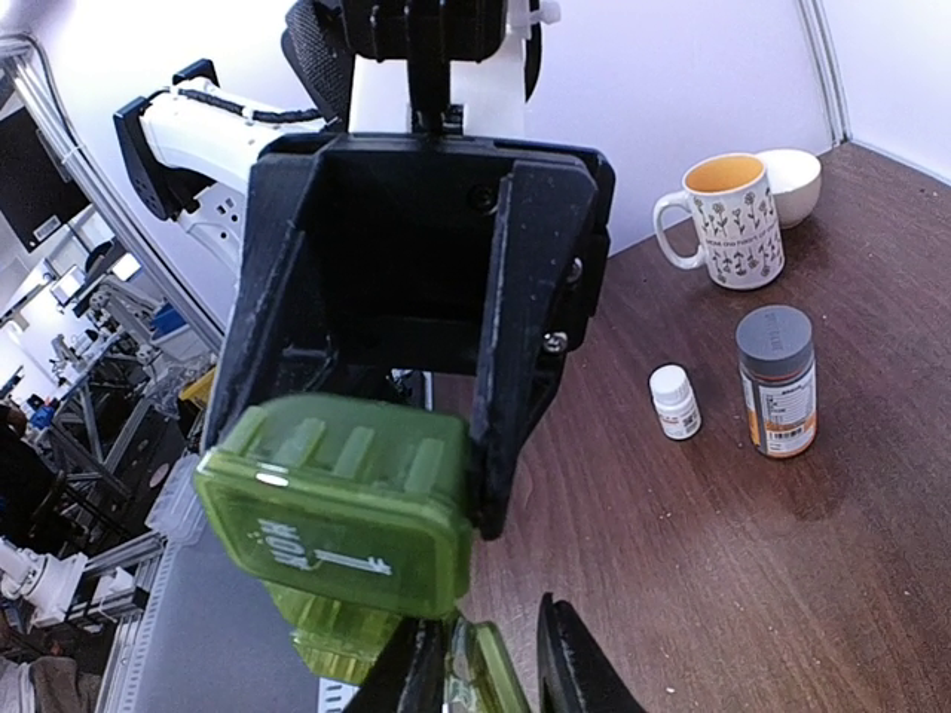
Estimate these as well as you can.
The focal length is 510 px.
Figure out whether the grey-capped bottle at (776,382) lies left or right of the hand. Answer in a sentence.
The grey-capped bottle at (776,382) is positioned to the gripper's right.
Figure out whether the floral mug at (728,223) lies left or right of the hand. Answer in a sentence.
The floral mug at (728,223) is positioned to the gripper's right.
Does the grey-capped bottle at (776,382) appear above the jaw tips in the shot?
Yes.
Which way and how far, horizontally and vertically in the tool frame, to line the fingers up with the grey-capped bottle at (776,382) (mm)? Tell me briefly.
You'd move 181 millimeters to the right and 42 millimeters down.
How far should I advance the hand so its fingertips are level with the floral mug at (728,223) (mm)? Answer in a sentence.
Counting only the direction the gripper points, the floral mug at (728,223) is ahead of the jaw tips by 374 millimeters.
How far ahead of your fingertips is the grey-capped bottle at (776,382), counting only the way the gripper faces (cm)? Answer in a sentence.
Along the tool axis, the grey-capped bottle at (776,382) sits beyond the tool tip by 18.7 centimeters.
